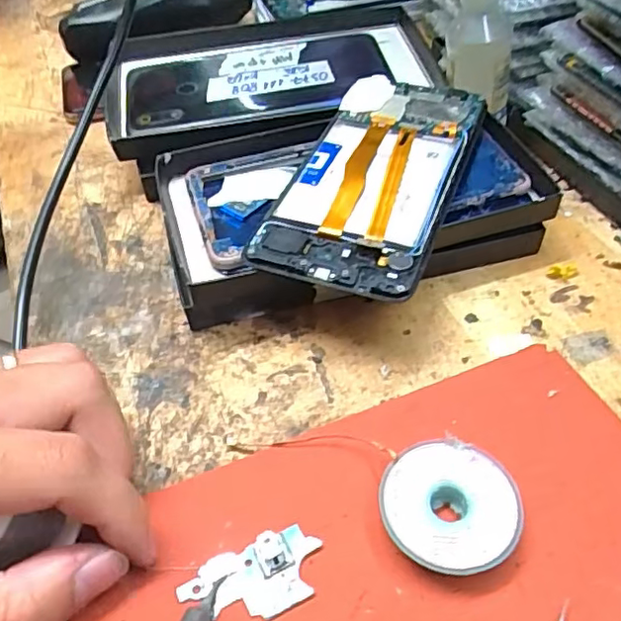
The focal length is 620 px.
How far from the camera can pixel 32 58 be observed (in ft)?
1.530

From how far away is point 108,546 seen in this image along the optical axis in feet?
0.624

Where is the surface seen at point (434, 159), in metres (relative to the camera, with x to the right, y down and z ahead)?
(0.057, -0.069, 0.285)

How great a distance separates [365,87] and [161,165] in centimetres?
11.4

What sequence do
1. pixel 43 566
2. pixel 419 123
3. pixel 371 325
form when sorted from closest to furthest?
pixel 43 566, pixel 371 325, pixel 419 123

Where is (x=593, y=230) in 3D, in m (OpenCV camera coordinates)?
(0.142, -0.040, 0.310)

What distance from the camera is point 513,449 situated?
0.740ft

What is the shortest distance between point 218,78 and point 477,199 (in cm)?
16.6

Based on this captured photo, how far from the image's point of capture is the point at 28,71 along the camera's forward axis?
0.453 metres

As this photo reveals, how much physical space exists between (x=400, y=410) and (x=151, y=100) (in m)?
0.225

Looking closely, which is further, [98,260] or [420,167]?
[98,260]

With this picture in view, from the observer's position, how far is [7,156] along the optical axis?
38.1 centimetres

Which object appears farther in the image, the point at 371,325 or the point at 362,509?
the point at 371,325

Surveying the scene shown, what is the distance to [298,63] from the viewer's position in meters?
0.360

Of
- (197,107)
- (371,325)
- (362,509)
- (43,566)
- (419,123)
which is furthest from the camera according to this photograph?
(197,107)

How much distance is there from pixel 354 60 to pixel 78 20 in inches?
8.29

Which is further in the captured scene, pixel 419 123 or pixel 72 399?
pixel 419 123

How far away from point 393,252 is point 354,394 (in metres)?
0.059

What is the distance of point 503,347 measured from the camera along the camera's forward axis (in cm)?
26.3

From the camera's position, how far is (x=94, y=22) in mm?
438

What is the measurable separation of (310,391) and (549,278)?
0.412ft

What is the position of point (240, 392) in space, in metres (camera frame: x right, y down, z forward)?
(-0.029, 0.034, 0.256)

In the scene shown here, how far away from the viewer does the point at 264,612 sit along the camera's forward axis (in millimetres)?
193
